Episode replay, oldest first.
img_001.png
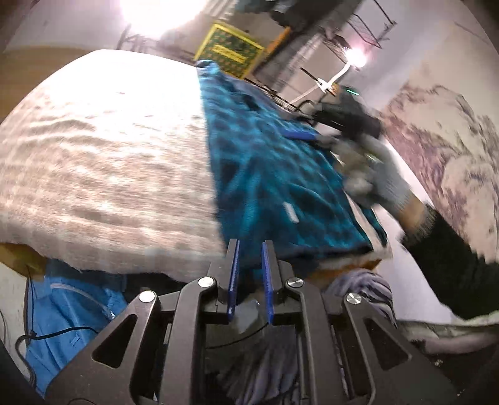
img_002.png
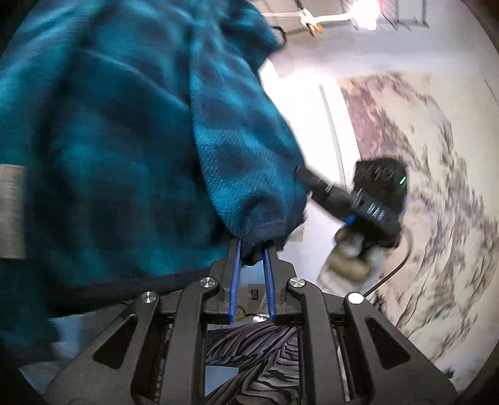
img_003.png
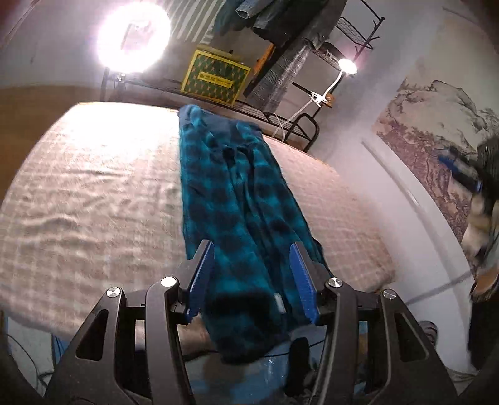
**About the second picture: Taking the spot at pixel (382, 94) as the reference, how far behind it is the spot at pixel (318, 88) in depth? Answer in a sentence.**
It's 24.7 centimetres deeper.

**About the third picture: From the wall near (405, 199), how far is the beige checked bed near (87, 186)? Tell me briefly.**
About 148.6 centimetres apart.

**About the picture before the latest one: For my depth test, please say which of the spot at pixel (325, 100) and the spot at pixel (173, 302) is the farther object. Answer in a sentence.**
The spot at pixel (325, 100) is further.

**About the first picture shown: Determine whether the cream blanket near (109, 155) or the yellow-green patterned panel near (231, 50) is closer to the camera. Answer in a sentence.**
That's the cream blanket.

